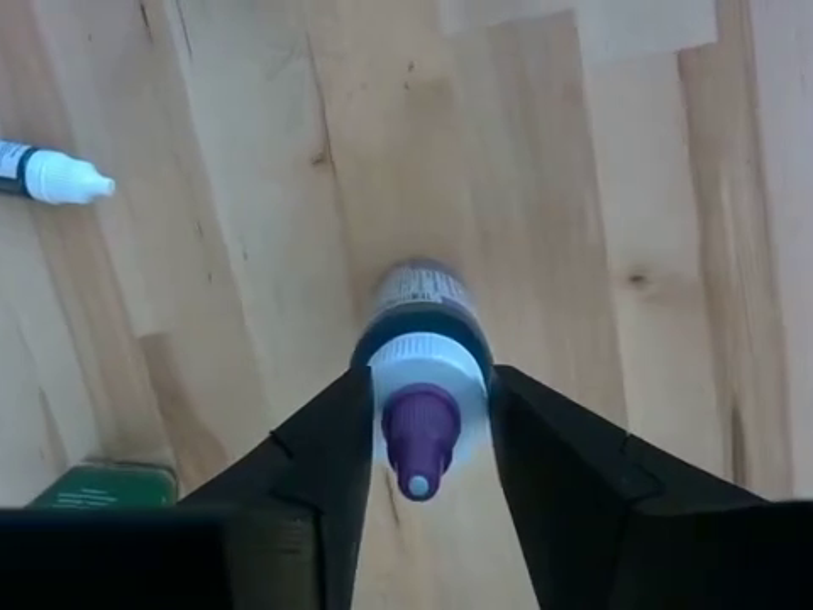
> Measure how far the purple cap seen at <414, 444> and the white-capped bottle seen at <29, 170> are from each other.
~16.4 centimetres
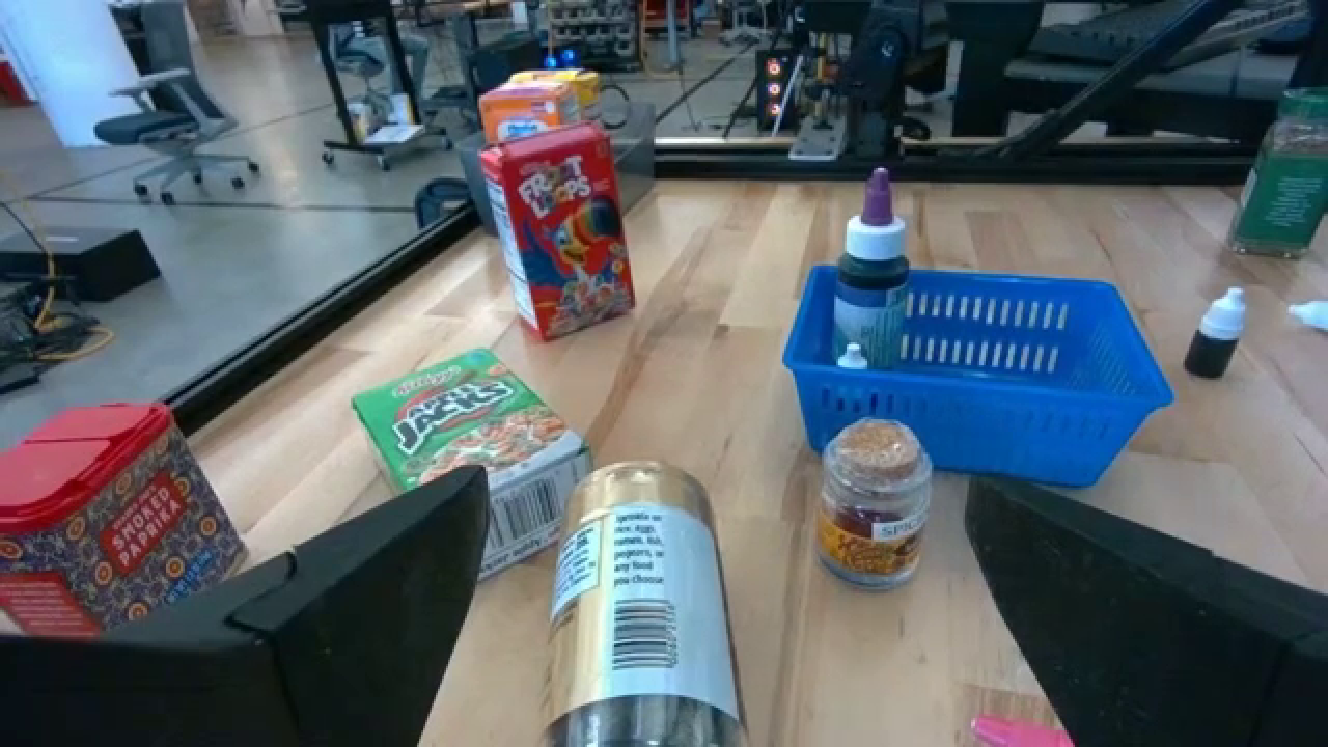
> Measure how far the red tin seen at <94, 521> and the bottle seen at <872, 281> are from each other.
~37.1 centimetres
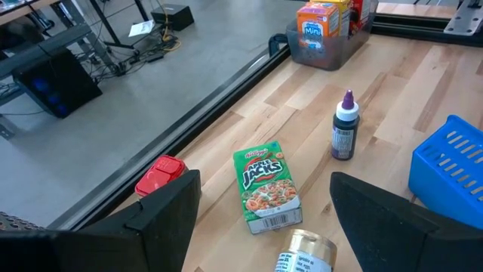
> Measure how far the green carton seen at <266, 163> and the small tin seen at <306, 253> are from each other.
~14.0 centimetres
